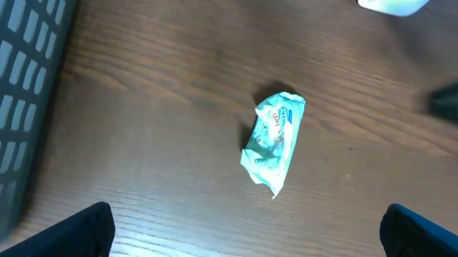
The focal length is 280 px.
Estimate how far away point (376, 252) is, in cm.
36.5
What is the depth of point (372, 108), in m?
0.389
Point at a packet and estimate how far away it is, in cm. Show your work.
Location: (273, 140)
Endpoints: (257, 183), (286, 92)
Size in the image = √((286 − 257)² + (183 − 92)²) = 96 px
True size ≈ 11.3 cm
Depth = focal length × true size / size in the image = 280 × 11.3 / 96 = 33.0 cm
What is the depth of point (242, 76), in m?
0.361
